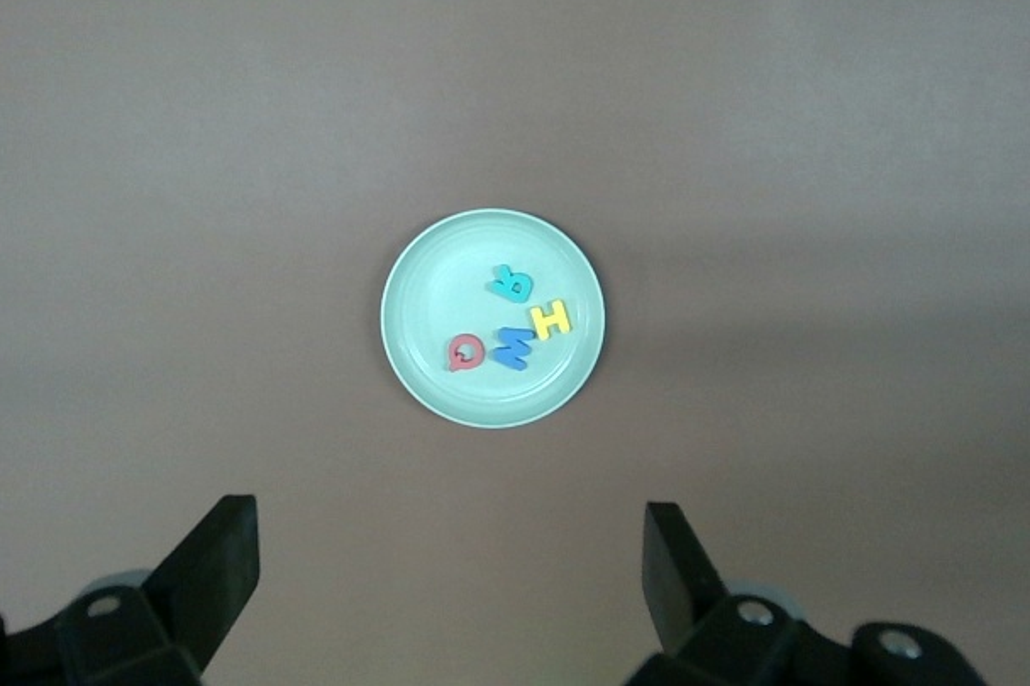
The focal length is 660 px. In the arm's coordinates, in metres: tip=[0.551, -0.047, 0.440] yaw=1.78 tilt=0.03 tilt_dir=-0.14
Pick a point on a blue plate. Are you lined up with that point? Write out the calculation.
Blue plate: pixel (471, 287)
Where the gripper would land: (487, 297)
Error right in the image ~ -0.015 m
Error up in the image ~ 0.010 m
Image right, in the arm's axes = (cos(yaw), sin(yaw)) = (cos(1.78), sin(1.78)) = (-0.208, 0.978)
Image up, in the arm's axes = (-sin(yaw), cos(yaw)) = (-0.978, -0.208)
Move = error right * image right + error up * image up = -0.015 * (-0.208, 0.978) + 0.010 * (-0.978, -0.208) = (-0.007, -0.017) m
Goal = tip + move = (0.551, -0.047) + (-0.007, -0.017) = (0.544, -0.064) m
Length of the move = sqrt((-0.007)**2 + (-0.017)**2) = 0.018 m
Lined up (within 0.02 m)? 0.018 < 0.02, so yes
